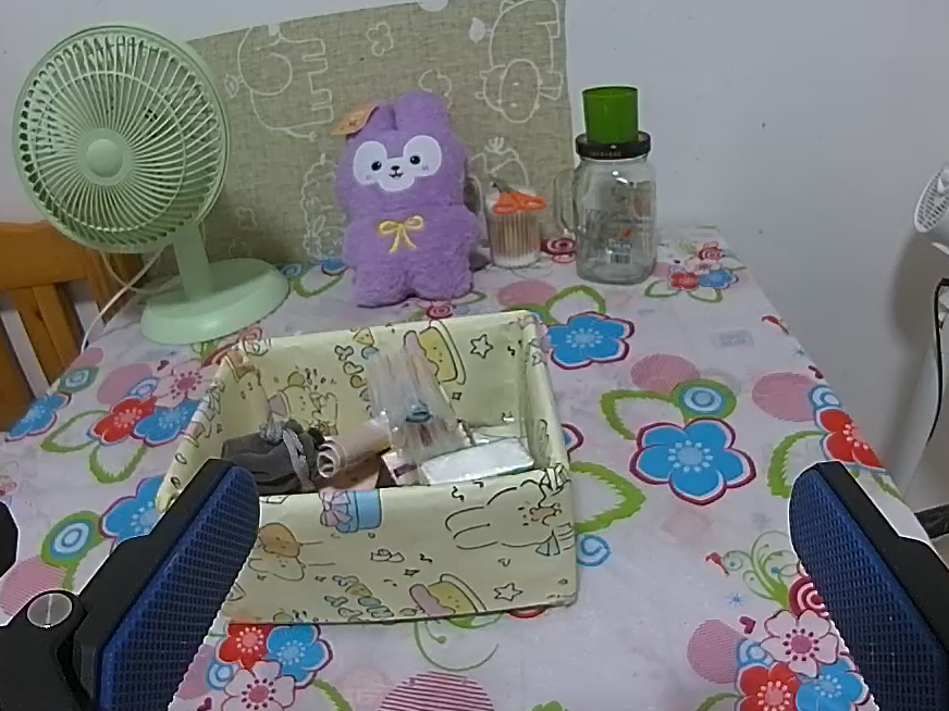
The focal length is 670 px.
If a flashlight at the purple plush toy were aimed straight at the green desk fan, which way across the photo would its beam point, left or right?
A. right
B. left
B.
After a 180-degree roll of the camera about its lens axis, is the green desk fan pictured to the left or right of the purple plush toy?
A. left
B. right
B.
